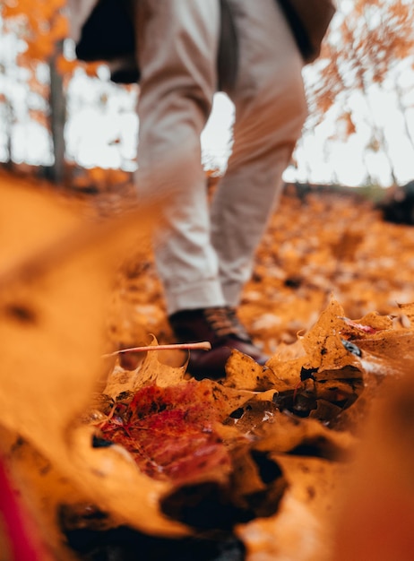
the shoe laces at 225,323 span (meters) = 0.1
